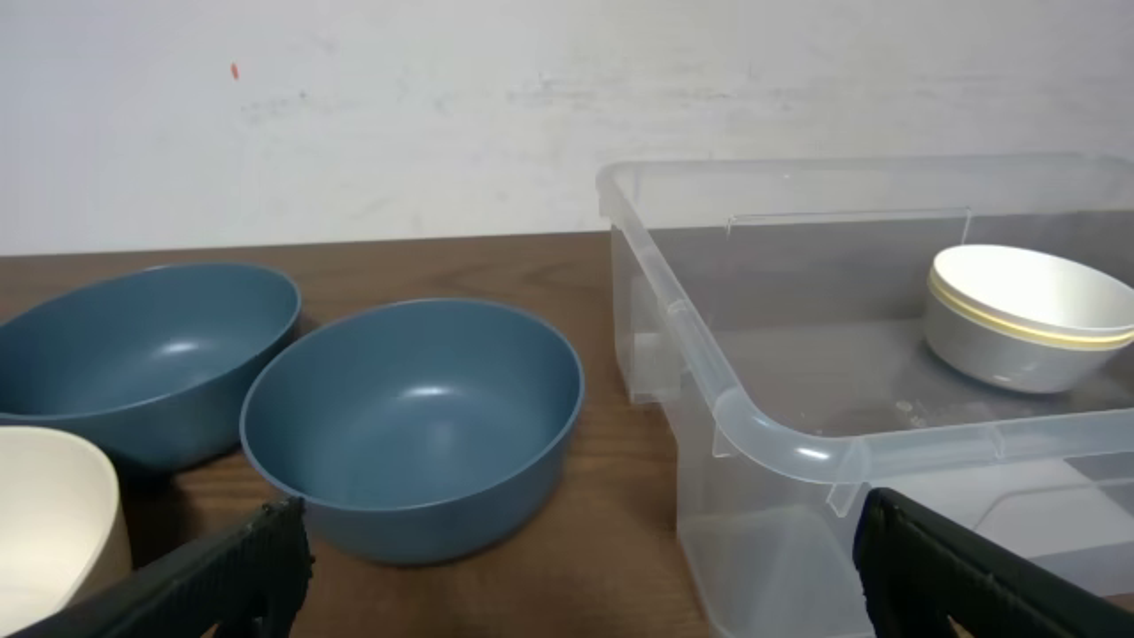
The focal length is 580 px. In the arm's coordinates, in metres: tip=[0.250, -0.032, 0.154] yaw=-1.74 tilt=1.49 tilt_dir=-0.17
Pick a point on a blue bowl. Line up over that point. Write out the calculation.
Blue bowl: at (411, 417)
Where the gripper would land: below the picture
Gap right in the picture ≈ -0.090 m
Gap up in the picture ≈ 0.203 m
Picture right, in the arm's axes = (cos(yaw), sin(yaw)) = (cos(-1.74), sin(-1.74)) = (-0.168, -0.986)
Picture up, in the arm's axes = (-sin(yaw), cos(yaw)) = (0.986, -0.168)
Move = gap right × picture right + gap up × picture up = -0.090 × (-0.168, -0.986) + 0.203 × (0.986, -0.168) = (0.215, 0.055) m
Goal = tip + move = (0.250, -0.032) + (0.215, 0.055) = (0.465, 0.023) m
Length of the move = √(0.215² + 0.055²) = 0.222 m
Lined up before moving (within 0.02 m)? 0.222 ≥ 0.02, so no
